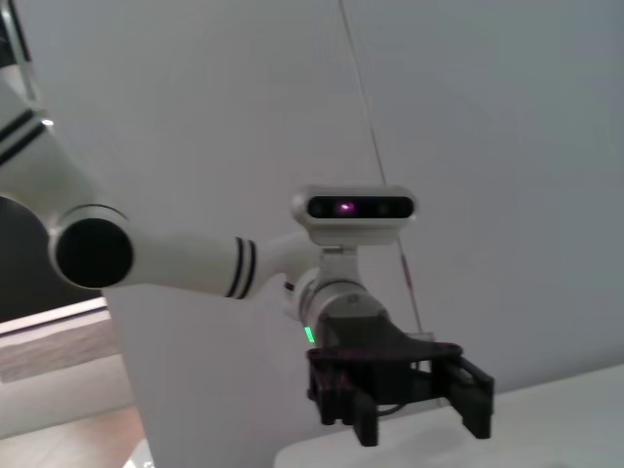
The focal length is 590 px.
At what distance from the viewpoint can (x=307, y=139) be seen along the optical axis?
762 mm

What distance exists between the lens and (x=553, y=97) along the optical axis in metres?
0.762

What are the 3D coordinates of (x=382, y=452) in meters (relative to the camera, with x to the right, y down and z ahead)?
(0.071, 0.240, 0.656)

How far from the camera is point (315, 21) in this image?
0.748 meters

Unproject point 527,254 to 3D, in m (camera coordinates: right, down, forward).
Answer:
(0.273, 0.026, 0.775)

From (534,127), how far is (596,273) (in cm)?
20.7

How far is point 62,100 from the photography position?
2.487 ft

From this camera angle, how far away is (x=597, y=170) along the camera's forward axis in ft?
2.525

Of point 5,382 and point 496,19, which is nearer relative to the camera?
point 496,19

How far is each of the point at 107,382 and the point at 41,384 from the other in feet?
1.970

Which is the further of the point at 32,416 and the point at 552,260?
the point at 32,416

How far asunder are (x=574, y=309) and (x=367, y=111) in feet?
1.230

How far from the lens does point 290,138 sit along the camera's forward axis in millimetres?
762

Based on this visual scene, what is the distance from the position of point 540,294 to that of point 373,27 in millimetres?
407

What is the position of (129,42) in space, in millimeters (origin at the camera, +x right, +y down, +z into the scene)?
(-239, -243, 751)

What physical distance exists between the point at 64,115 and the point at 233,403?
43.0 cm

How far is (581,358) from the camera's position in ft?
2.570

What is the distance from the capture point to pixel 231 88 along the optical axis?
2.481 ft

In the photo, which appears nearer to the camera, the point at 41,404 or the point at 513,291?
the point at 513,291

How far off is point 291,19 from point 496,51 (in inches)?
10.38

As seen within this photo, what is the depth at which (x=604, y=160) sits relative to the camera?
769 mm
